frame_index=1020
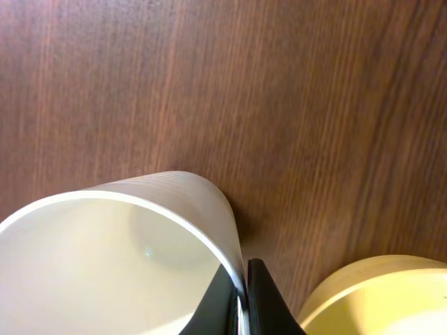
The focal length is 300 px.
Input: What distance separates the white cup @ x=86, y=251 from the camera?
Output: 125mm.
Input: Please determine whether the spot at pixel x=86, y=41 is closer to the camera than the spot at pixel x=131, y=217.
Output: No.
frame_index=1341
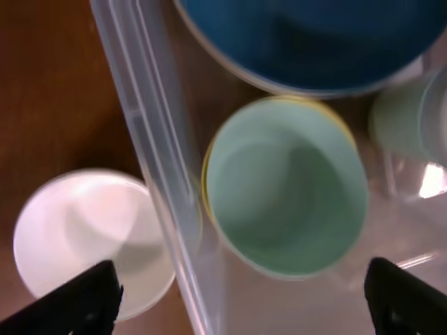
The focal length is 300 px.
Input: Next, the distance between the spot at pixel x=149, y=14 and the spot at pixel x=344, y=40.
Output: 159mm.
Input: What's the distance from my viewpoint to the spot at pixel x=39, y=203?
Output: 257mm.
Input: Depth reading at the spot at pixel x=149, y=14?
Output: 251mm.
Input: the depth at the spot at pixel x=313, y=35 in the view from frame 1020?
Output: 148mm.
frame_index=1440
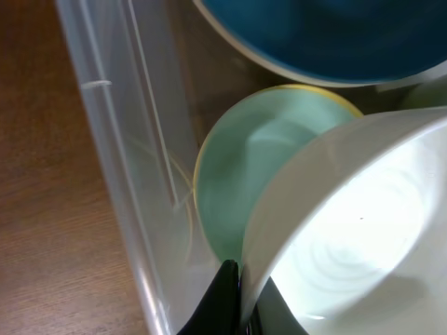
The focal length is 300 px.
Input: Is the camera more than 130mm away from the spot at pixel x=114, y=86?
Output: Yes.
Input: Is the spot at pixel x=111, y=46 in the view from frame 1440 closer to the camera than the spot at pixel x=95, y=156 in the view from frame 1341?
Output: Yes.
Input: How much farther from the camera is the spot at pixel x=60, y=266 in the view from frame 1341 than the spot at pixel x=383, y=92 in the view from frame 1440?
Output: 36mm.
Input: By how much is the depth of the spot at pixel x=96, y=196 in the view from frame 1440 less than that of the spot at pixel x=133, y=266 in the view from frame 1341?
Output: 39mm.
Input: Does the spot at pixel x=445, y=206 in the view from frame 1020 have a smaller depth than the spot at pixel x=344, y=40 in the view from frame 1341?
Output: Yes.
